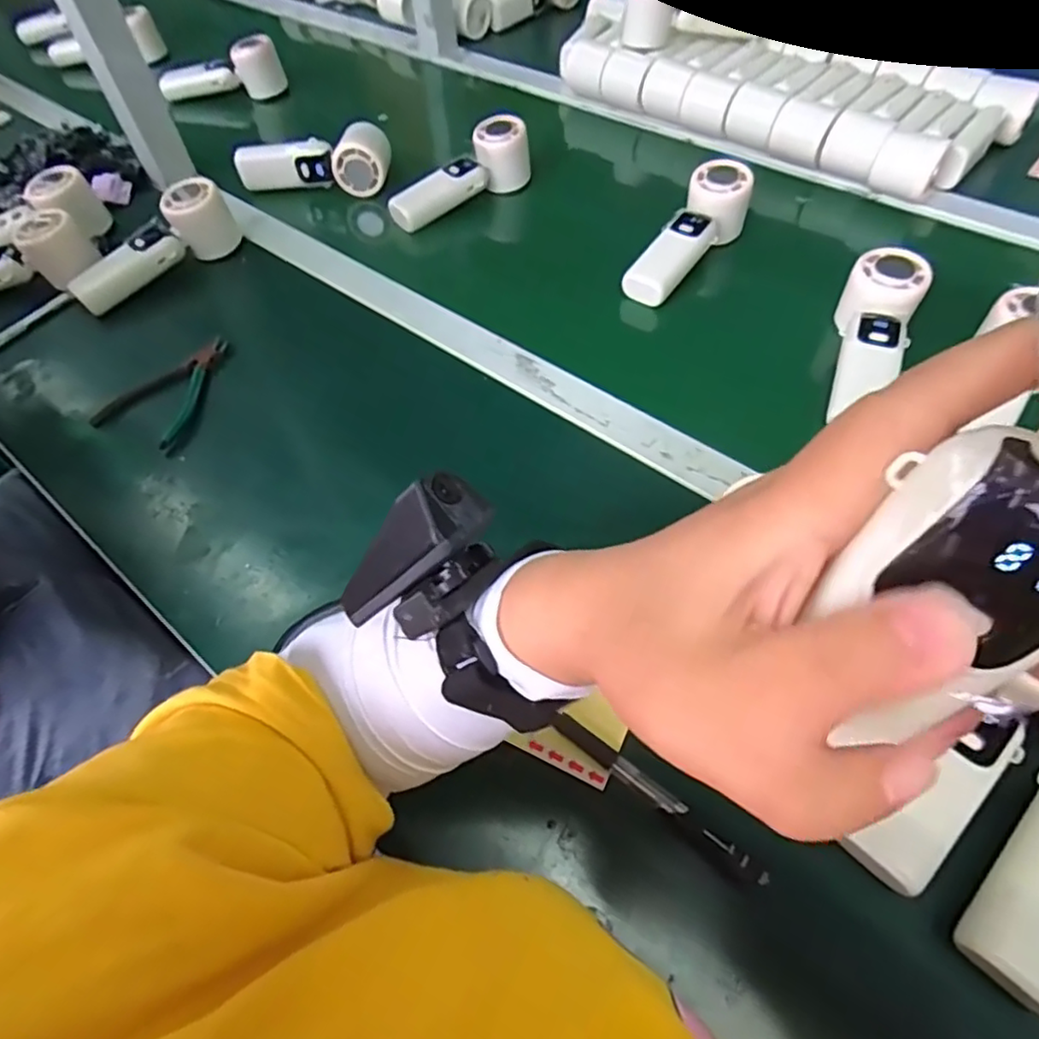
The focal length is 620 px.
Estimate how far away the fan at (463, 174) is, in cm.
65.7
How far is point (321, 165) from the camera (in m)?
0.665
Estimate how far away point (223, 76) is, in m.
0.811
